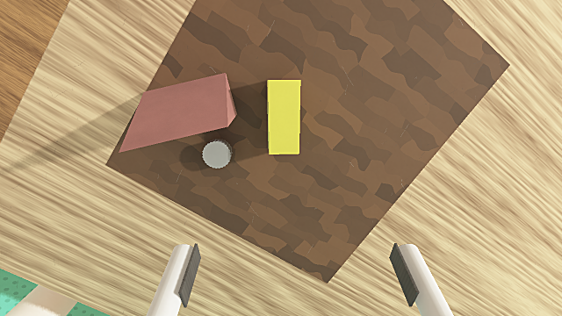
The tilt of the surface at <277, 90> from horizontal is 0°.
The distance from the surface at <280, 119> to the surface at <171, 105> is 10.5 centimeters.
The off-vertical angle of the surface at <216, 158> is 90°.
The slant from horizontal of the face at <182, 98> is 62°.
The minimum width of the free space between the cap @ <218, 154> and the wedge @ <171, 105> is 2.1 centimeters.
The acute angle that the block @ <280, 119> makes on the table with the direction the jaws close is 90°.
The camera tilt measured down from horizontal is 73°.
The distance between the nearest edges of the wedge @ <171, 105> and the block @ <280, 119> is 3.4 centimeters.
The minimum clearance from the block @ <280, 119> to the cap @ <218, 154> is 4.2 centimeters.
